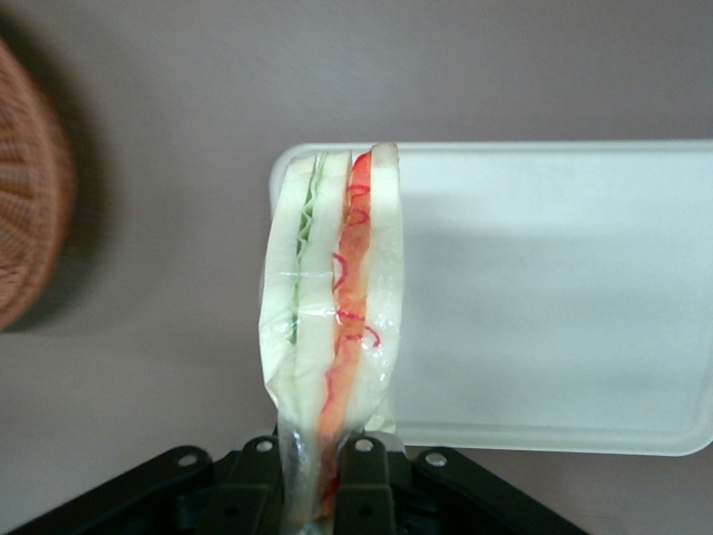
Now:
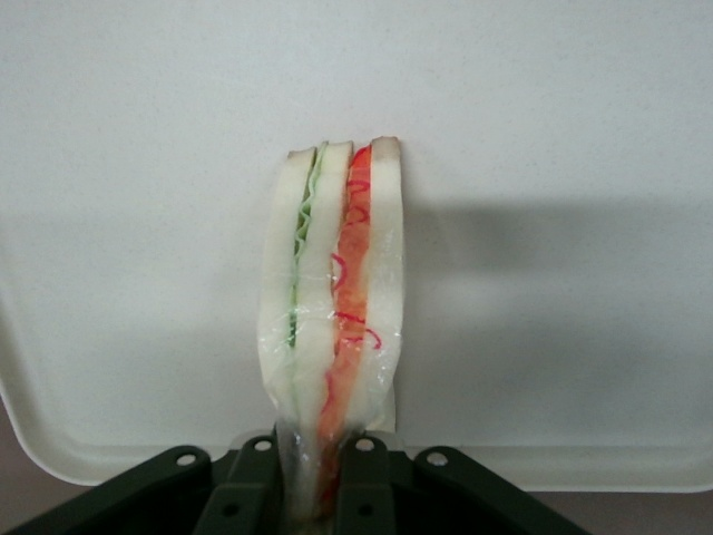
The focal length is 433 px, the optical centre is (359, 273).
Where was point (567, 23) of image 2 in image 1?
[630, 215]
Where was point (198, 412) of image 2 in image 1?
[396, 400]
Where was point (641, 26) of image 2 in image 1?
[664, 220]
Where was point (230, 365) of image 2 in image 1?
[422, 373]
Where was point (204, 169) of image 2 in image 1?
[431, 267]
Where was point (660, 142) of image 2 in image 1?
[671, 272]
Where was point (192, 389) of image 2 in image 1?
[395, 386]
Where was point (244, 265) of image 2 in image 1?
[443, 318]
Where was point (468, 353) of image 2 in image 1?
[560, 373]
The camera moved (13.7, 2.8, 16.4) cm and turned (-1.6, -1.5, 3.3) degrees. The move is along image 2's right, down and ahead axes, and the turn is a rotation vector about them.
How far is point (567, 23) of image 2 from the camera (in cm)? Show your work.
Match in image 1: (630, 215)
Lens distortion: small
Without the rotation = (630, 215) rotated by (1.6, 1.5, -3.3) degrees = (643, 185)
Disparity in y = 185 - 23 = 162 px
Pixels from centre = 185 - 273 = -88 px
Depth = (focal length · move down - pixels from centre · move ahead) / disparity = (433 · 2.8 - (-88) · 16.4) / 162 = (1212.4 - (-1443.2)) / 162 = 2655.6 / 162 = 16.4 cm
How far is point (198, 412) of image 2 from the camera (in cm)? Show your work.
Match in image 1: (396, 400)
Lens distortion: small
Without the rotation = (396, 400) rotated by (1.6, 1.5, -3.3) degrees = (414, 385)
Disparity in x = 414 - 198 = 216 px
Pixels from centre = 414 - 359 = 55 px
Depth = (focal length · move right - pixels from centre · move ahead) / disparity = (433 · 13.7 - 55 · 16.4) / 216 = (5932.1 - 902) / 216 = 5030.1 / 216 = 23.3 cm
